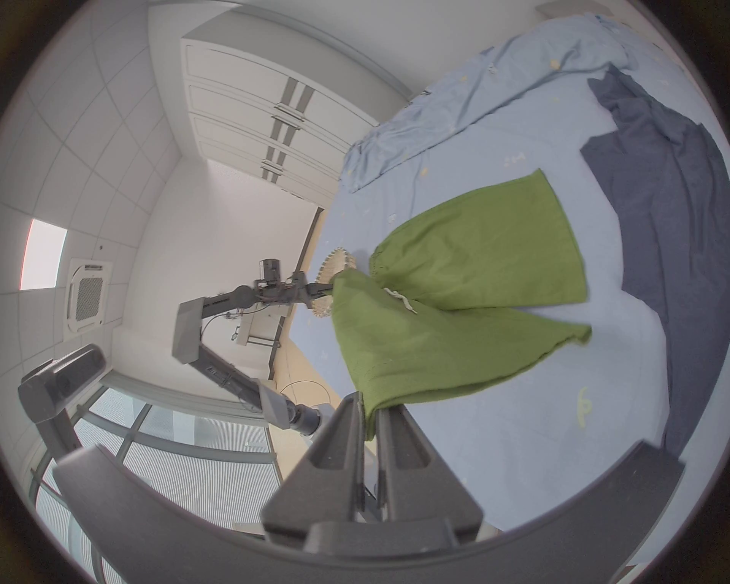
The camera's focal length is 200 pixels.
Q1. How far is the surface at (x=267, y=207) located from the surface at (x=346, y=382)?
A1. 141.7 inches

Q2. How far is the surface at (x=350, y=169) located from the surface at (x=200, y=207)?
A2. 126.5 inches

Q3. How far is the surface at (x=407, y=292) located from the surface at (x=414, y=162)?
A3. 20.1 inches

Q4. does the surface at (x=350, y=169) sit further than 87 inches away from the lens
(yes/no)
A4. No

